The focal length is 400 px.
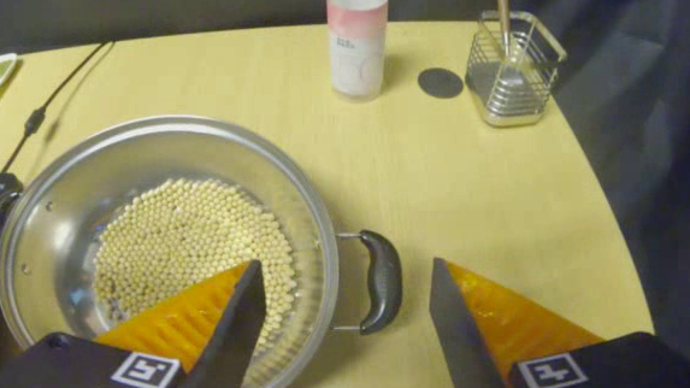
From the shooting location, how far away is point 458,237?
1.071 ft

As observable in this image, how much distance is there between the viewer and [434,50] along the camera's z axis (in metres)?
0.47

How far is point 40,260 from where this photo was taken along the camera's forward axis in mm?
263

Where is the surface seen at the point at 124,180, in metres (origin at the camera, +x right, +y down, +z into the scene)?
(-0.206, -0.005, 0.321)

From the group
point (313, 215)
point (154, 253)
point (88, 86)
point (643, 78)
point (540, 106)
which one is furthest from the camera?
point (643, 78)

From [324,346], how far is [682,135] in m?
0.72

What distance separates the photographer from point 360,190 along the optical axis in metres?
0.35

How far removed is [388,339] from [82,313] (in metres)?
0.26

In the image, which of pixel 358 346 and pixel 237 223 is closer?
pixel 358 346

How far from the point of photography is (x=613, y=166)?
69.0cm

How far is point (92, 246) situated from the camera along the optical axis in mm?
304

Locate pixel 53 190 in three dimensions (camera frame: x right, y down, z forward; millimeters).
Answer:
(-253, 14, 269)

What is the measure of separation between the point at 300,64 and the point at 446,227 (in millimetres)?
289

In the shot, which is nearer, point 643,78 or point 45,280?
point 45,280

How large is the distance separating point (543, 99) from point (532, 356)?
1.199 ft

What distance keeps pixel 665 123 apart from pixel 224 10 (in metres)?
0.82

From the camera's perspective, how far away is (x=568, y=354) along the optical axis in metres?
0.08

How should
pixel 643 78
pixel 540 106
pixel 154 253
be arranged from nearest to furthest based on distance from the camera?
pixel 154 253 < pixel 540 106 < pixel 643 78

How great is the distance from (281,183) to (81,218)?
0.20 m

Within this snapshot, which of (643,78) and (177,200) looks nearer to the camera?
(177,200)

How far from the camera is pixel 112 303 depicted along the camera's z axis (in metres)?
0.28

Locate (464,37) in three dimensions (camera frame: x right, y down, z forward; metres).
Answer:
(0.173, -0.246, 0.486)

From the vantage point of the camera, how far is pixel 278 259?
1.034 ft
